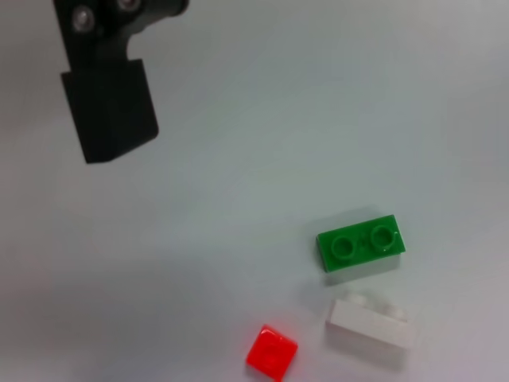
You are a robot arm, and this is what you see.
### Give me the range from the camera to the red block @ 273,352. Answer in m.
About 0.187 metres from the camera.

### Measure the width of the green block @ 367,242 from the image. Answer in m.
Maybe 0.015 metres.

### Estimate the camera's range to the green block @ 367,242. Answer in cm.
About 19.2 centimetres.

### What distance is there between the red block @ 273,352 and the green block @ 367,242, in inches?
Roughly 2.2 inches.

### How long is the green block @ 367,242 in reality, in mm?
Best guess, 32 millimetres.

